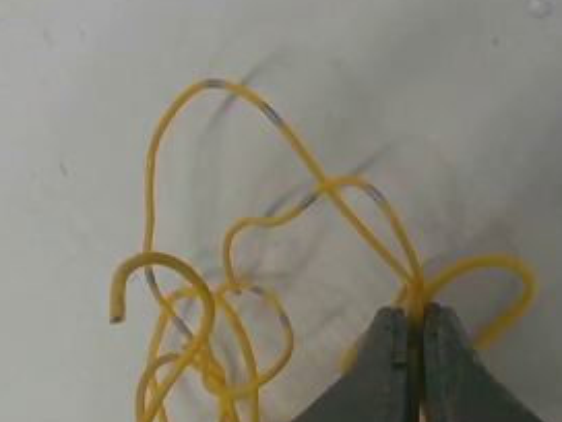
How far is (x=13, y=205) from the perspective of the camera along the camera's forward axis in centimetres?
20.7

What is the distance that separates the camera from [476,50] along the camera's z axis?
0.139 meters

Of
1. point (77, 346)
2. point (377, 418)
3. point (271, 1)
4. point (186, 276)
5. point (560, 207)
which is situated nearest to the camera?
point (377, 418)

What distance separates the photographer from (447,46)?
5.57 inches

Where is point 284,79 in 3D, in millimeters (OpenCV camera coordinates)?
(1, -26, 161)

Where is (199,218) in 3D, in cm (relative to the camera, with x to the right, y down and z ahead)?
(-1.7, 0.2, 17.8)

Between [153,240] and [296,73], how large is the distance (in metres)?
0.053

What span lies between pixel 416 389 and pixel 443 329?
0.023 metres

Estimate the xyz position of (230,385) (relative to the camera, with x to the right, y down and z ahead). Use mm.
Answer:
(-10, 38, 179)

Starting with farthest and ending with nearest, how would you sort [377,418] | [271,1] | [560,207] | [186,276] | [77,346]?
[77,346]
[186,276]
[271,1]
[560,207]
[377,418]

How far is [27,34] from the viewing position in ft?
0.636

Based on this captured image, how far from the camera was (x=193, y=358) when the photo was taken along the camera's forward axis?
18.5 centimetres

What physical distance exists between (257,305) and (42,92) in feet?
0.231

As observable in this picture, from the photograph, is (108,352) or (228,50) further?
(108,352)

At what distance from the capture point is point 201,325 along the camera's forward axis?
182mm

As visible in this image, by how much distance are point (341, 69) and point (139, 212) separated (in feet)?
0.198

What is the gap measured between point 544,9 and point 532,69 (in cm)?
1.0

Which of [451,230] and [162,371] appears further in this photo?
[162,371]

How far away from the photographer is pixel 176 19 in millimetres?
171

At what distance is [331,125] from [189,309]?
0.055 meters

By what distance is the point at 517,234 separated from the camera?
5.54 inches

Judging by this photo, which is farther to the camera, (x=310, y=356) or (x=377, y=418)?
(x=310, y=356)

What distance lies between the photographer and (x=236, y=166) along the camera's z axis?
171 millimetres
